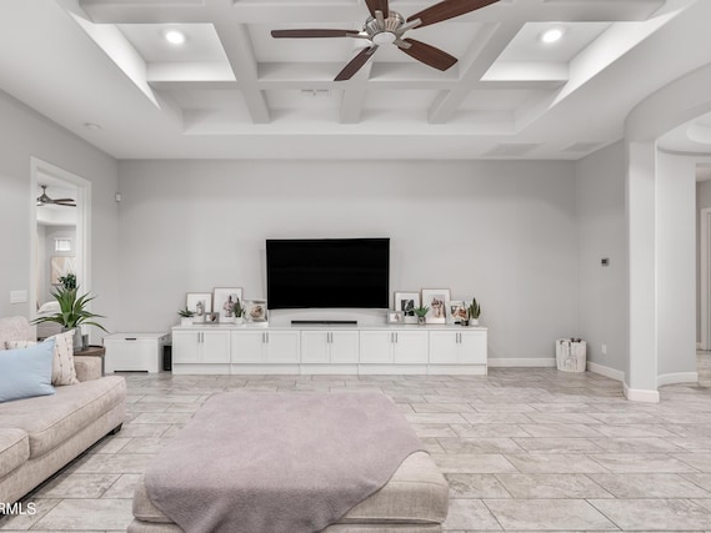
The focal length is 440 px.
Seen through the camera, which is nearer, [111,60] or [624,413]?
[111,60]

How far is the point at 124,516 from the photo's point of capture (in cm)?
227

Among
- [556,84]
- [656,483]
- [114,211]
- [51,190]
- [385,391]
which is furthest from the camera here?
[51,190]

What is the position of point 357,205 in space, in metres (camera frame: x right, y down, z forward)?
(0.03, -0.85, 6.06)

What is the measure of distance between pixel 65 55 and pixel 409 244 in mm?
4303

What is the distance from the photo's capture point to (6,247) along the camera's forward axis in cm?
376

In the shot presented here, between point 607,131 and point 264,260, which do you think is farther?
point 264,260

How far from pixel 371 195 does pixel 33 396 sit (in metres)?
4.39

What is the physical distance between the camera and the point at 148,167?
599cm

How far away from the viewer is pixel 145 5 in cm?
268

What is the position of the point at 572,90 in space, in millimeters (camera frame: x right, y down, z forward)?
(1912, -1552, 3890)

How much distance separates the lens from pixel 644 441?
343 cm

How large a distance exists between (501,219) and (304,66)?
3.56 m

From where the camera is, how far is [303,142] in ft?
17.2

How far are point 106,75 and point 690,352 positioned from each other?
22.3 ft

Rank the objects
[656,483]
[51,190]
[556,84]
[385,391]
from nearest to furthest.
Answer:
[656,483]
[556,84]
[385,391]
[51,190]

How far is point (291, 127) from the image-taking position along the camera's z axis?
4.95 metres

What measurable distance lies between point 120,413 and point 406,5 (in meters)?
3.64

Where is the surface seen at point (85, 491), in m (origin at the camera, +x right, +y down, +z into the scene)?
(-1.58, 1.32, 2.53)

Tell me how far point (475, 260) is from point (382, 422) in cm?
413

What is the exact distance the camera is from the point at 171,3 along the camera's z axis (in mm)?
2673

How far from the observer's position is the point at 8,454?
2140mm

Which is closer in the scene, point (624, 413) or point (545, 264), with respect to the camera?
point (624, 413)
